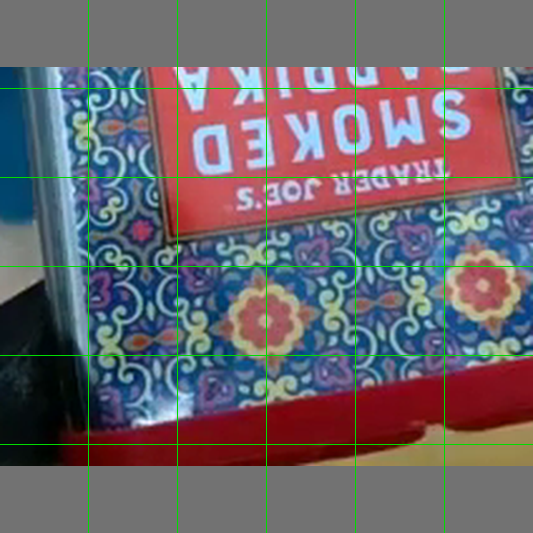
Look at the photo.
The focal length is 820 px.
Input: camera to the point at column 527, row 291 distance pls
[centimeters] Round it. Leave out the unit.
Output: 9
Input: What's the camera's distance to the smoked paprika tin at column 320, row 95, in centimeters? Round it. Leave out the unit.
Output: 9
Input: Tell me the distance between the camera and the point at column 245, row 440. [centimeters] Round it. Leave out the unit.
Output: 8
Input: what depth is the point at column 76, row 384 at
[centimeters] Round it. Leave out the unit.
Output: 9
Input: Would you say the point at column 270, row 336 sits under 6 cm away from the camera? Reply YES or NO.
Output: NO.
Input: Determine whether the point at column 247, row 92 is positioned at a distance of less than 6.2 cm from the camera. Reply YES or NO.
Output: NO.
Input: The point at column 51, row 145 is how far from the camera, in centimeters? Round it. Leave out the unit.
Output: 9
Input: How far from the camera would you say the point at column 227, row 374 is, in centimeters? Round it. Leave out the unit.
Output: 8
